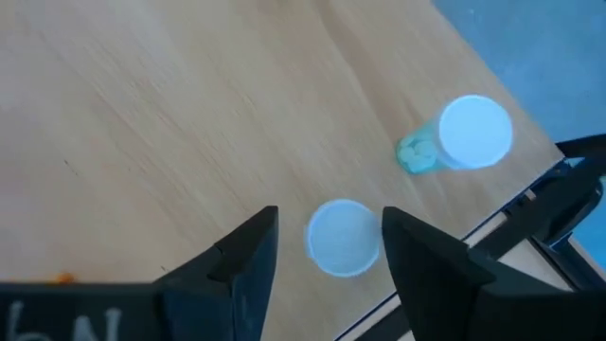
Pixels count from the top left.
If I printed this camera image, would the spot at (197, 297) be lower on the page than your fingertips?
yes
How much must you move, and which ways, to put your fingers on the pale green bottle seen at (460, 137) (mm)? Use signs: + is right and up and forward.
46, 28, 8
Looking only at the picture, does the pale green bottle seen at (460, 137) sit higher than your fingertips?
yes
